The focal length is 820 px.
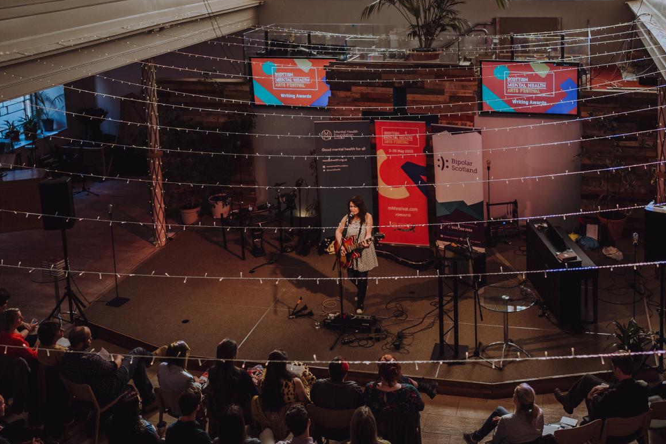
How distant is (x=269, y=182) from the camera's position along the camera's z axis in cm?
1231

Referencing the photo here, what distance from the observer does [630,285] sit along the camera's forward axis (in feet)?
30.5

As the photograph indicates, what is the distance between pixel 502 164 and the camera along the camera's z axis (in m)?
11.2

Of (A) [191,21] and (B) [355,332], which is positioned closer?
(B) [355,332]

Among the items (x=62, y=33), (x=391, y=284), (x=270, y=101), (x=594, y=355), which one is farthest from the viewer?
(x=270, y=101)

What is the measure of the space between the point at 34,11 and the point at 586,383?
5.96m

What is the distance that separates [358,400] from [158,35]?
246 inches

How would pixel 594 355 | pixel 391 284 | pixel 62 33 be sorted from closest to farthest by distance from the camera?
pixel 594 355 < pixel 62 33 < pixel 391 284

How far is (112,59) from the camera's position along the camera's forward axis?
9224 mm

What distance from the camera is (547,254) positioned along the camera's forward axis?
8.59 m

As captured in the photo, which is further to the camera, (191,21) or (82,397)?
(191,21)

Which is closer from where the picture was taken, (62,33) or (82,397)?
(82,397)

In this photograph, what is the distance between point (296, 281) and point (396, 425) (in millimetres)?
4459

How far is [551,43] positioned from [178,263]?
5.62m

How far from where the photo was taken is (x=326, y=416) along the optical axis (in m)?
5.75

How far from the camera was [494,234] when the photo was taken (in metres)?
11.0

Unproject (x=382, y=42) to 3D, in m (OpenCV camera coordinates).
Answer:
(0.77, -2.79, 12.79)

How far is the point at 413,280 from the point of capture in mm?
9788

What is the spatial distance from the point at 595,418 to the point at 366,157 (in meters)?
5.42

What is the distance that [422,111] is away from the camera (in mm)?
10769

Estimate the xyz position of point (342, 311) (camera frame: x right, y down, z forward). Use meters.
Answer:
(0.10, 0.91, 8.32)

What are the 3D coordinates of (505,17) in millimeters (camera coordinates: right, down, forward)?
(2793, -3312, 13373)

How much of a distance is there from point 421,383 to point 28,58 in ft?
15.3
